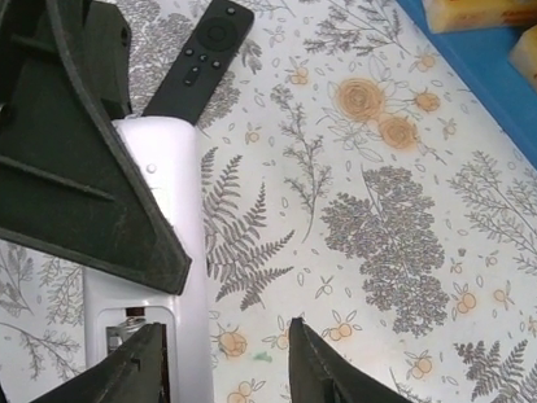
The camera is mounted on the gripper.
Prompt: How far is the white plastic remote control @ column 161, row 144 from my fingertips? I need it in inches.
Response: 2.8 in

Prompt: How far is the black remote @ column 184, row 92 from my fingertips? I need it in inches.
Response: 11.4 in

